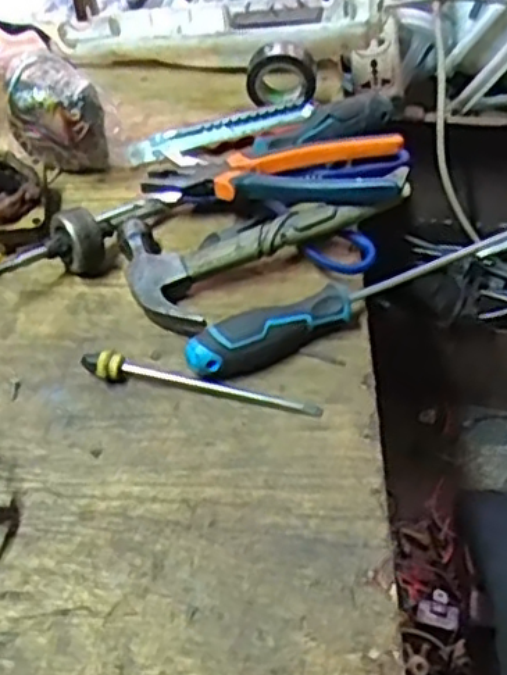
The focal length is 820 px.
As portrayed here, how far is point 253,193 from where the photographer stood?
0.595 meters

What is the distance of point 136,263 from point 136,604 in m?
0.236

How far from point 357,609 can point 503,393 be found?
48.7 centimetres

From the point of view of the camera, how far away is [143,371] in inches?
21.09

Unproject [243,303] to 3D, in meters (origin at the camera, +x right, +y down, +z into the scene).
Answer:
(-0.007, -0.024, 0.582)

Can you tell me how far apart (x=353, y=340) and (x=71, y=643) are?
10.29 inches

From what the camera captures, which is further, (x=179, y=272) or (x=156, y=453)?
(x=179, y=272)

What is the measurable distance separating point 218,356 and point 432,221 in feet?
1.597

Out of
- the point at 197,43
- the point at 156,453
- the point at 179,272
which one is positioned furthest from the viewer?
the point at 197,43

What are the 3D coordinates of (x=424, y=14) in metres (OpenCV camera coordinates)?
(0.168, -0.319, 0.834)

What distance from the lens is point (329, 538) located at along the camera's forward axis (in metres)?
0.472

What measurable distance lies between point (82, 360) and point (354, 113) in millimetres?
287

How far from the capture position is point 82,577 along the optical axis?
460 mm

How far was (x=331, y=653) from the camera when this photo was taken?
43.2cm

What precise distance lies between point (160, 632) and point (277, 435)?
5.49 inches

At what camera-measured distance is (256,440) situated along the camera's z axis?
0.512m

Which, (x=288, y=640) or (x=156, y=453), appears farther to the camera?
(x=156, y=453)

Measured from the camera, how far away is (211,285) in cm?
59.2

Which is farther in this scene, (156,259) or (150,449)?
(156,259)

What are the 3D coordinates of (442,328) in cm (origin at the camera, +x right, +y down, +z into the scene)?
(18.6, -0.9, 82.8)

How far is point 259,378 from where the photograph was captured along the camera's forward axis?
0.543 m

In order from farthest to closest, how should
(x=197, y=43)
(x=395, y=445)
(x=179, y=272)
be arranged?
(x=395, y=445)
(x=197, y=43)
(x=179, y=272)

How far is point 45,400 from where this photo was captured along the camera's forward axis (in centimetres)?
53.2
